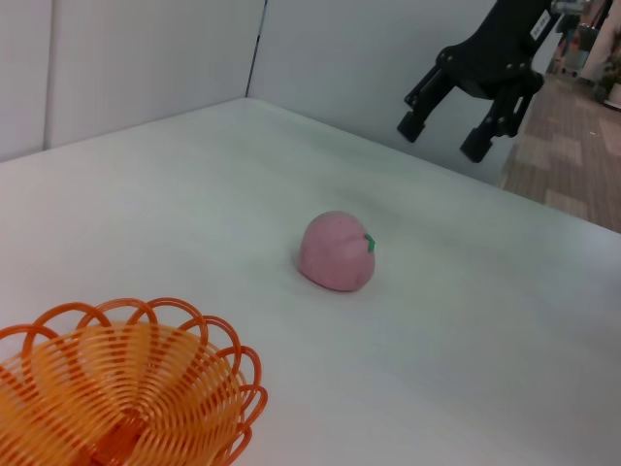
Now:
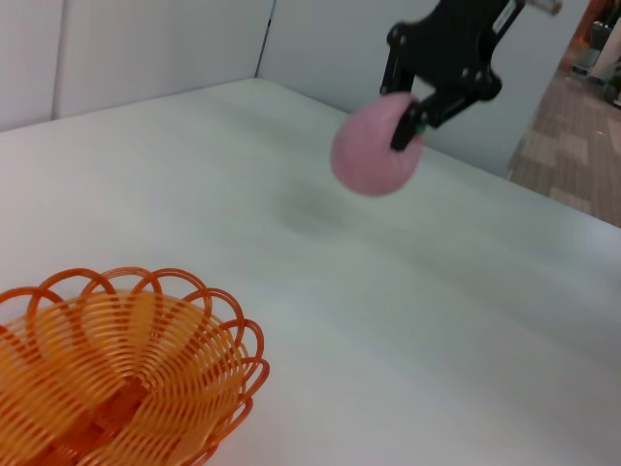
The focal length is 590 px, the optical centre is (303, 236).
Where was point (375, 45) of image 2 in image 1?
[363, 60]
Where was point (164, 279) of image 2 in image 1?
[159, 308]
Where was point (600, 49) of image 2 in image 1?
[588, 51]
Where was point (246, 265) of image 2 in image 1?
[243, 288]
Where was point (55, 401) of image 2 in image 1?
[54, 438]
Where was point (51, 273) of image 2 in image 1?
[46, 309]
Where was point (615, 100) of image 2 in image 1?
[606, 100]
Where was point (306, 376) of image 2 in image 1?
[305, 399]
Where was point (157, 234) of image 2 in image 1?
[152, 261]
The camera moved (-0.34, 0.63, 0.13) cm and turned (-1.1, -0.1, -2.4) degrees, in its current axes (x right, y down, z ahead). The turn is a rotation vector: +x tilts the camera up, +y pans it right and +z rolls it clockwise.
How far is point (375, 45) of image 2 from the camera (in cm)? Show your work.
Match in image 1: (363, 60)
Lens distortion: small
With the camera's turn undone = (363, 60) rotated by (1.1, 0.1, 2.4) degrees = (372, 50)
Shift in y = 50 - 45 = 5 px, too small to triangulate
Depth by eye ≈ 79.3 cm
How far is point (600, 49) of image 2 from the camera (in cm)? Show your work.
Match in image 1: (588, 51)
Lens distortion: small
With the camera's turn undone = (588, 51) rotated by (1.1, 0.1, 2.4) degrees = (599, 51)
Shift in y = 51 - 49 = 2 px, too small to triangulate
Depth by eye ≈ 491.9 cm
